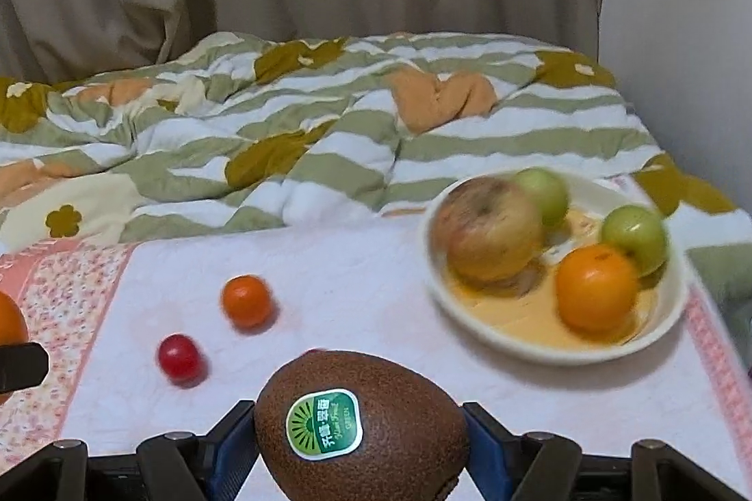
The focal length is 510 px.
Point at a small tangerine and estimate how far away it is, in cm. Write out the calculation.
Position in the image: (248, 300)
Endpoints: (235, 277), (259, 326)
Span in pixels = √((259 - 235)² + (326 - 277)²) = 55 px
True span ≈ 3.8 cm
Distance from the camera = focal length × true span / span in pixels = 510 × 3.8 / 55 = 35.2 cm
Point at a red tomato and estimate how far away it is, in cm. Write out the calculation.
Position in the image: (180, 355)
Endpoints: (168, 336), (192, 383)
Span in pixels = √((192 - 168)² + (383 - 336)²) = 53 px
True span ≈ 3.5 cm
Distance from the camera = focal length × true span / span in pixels = 510 × 3.5 / 53 = 33.7 cm
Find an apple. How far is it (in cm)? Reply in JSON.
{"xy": [485, 235], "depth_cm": 32.1}
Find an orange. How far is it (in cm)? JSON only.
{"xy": [595, 286], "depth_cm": 29.5}
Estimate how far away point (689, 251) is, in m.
0.504
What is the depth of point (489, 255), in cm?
32.3
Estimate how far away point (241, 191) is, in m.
0.818
